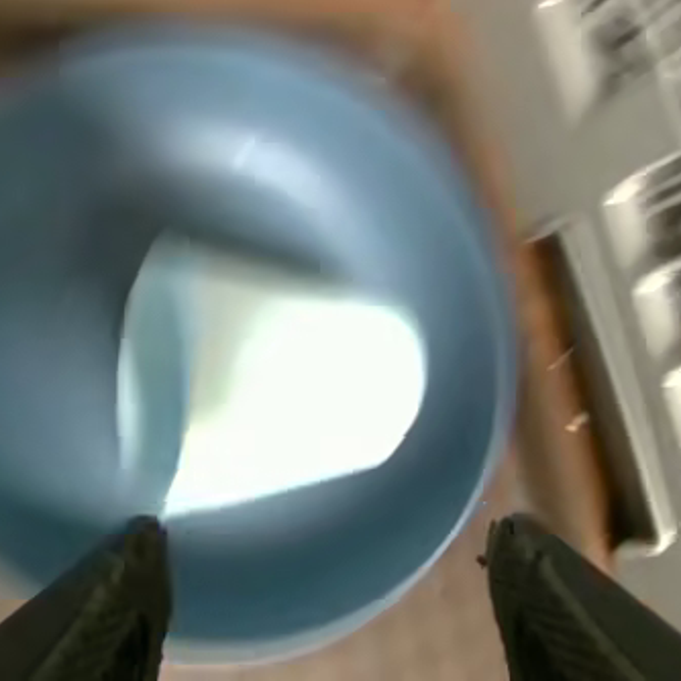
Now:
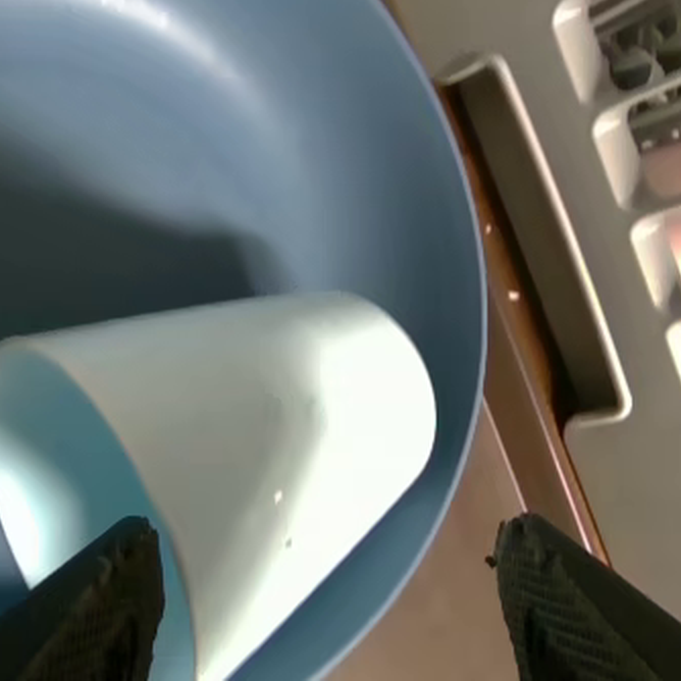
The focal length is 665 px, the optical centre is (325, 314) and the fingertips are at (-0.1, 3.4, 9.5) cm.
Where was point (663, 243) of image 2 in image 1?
out of view
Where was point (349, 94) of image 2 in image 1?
[425, 240]
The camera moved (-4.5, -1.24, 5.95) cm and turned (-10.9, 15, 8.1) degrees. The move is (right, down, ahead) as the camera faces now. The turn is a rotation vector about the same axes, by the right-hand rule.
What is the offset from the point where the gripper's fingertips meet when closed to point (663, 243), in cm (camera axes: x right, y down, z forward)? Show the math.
In image 1: out of view, so can't triangulate
Depth by eye ≈ 23.6 cm
Right of the camera = (x - centre x) × depth / focal length = (663 - 325) × 23.6 / 665 = 12.0 cm
Down from the camera = (y - centre y) × depth / focal length = (243 - 314) × 23.6 / 665 = -2.5 cm
Offset = (right, down, depth) - fingertips = (12.0, -2.5, 23.6) - (-0.1, 3.4, 9.5) = (12.1, -5.9, 14.1) cm
Would the fingertips close on that exact spot? no
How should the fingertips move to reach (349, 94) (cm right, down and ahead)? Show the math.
In image 1: (425, 240)
Lens distortion: small
Corrected for the turn = (425, 240) rotated by (10.9, -15, -8.1) degrees = (229, 106)
Shift in x = 229 - 349 = -120 px
Pixels from centre = 229 - 325 = -96 px
Depth = (focal length × move right - pixels from centre × move ahead) / shift = (665 × (-4.5) - (-96) × 5.95) / (-120) = (-2992.5 - (-571.2)) / (-120) = -2421.3 / (-120) = 20.2 cm
Right of the camera = (x - centre x) × depth / focal length = (349 - 325) × 20.2 / 665 = 0.7 cm
Down from the camera = (y - centre y) × depth / focal length = (94 - 314) × 20.2 / 665 = -6.7 cm
Offset = (right, down, depth) - fingertips = (0.7, -6.7, 20.2) - (-0.1, 3.4, 9.5) = (0.8, -10.1, 10.7) cm
Would the fingertips close on that exact spot? no
